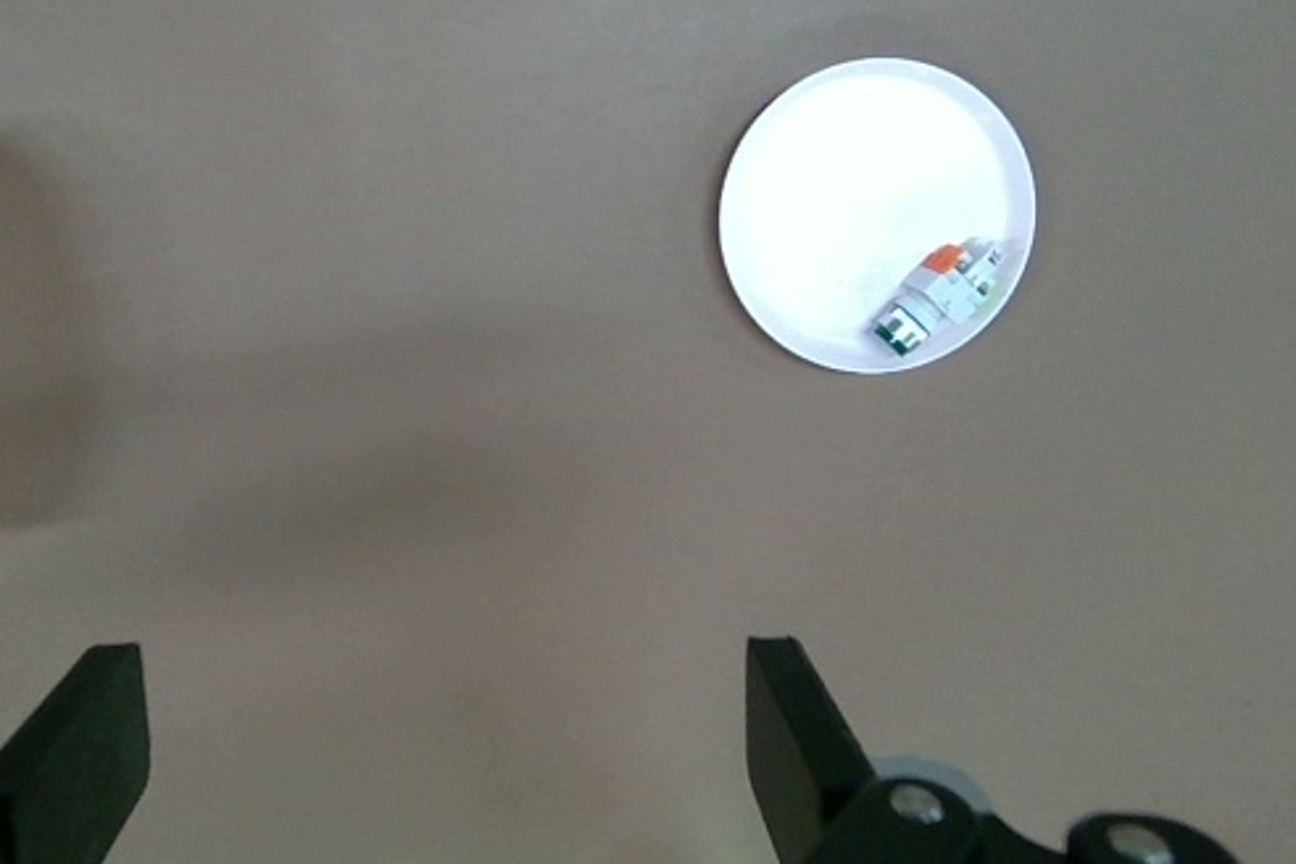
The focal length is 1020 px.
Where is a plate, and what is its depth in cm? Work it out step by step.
Position in the image: (881, 164)
Opposite edges: (720, 216), (1033, 216)
Apparent size = 1033 − 720 = 313 px
Physical size ≈ 18.6 cm
Depth = focal length × physical size ÷ apparent size = 1020 × 18.6 ÷ 313 = 60.6 cm
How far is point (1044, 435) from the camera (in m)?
0.628
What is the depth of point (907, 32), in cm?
59.8
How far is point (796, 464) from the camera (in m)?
0.634
